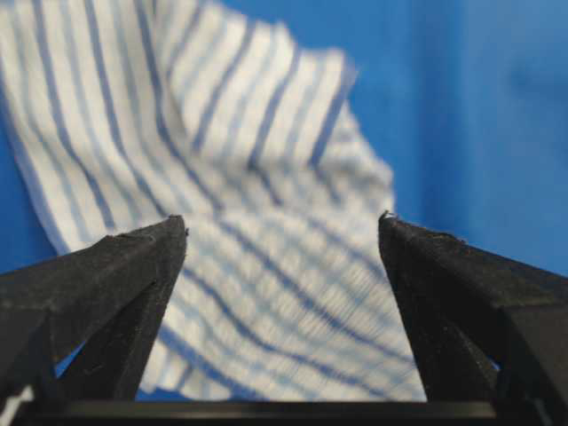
* **the spot at pixel column 430, row 378 camera distance:** 12.5 cm
* **lens-to-spot at pixel column 476, row 83 distance:** 32.3 cm
* **farther from camera (the spot at pixel column 33, row 35 vs the spot at pixel column 135, row 290):** the spot at pixel column 33, row 35
* **sensor-to-spot at pixel column 245, row 143 distance:** 28.5 cm
* **sensor-to-spot at pixel column 285, row 388 distance:** 26.2 cm
